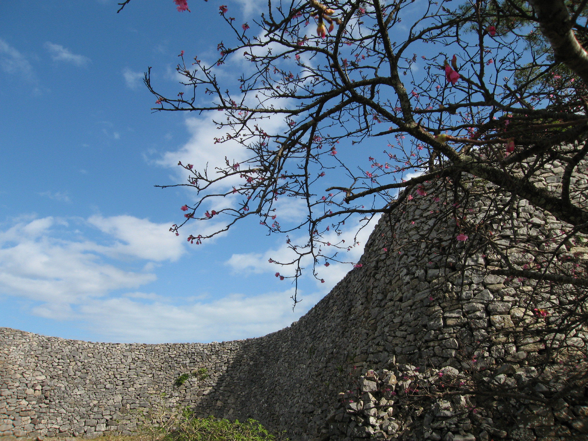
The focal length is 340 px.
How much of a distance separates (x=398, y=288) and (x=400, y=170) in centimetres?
349

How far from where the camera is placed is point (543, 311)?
4754mm

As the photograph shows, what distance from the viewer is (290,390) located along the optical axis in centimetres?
1116

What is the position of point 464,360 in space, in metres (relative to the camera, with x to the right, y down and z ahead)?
(2.63, 2.17, 5.28)

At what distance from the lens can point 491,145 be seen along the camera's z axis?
2217mm

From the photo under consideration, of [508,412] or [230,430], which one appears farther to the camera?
[230,430]

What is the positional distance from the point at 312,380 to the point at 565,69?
900 cm

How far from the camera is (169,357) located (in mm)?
17859

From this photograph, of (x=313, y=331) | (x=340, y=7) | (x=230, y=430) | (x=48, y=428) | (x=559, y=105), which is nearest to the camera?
(x=559, y=105)

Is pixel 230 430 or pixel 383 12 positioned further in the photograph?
pixel 230 430

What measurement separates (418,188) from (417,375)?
3112mm

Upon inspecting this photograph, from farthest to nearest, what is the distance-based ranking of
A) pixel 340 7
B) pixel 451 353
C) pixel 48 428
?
pixel 48 428 > pixel 451 353 > pixel 340 7

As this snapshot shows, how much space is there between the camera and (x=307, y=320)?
13.2 metres

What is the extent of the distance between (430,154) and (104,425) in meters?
17.2

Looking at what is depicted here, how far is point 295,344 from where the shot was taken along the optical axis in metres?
13.3

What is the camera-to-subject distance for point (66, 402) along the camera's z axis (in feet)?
49.3

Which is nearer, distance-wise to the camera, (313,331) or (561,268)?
(561,268)

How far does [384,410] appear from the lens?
16.4 ft

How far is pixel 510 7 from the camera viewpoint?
474 cm

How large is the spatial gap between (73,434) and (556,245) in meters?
18.0

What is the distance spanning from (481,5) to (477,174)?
2577 millimetres

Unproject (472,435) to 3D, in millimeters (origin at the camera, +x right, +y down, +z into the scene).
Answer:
(2101, 2529, 4016)

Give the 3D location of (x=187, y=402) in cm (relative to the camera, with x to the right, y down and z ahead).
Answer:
(-498, 850, 1596)
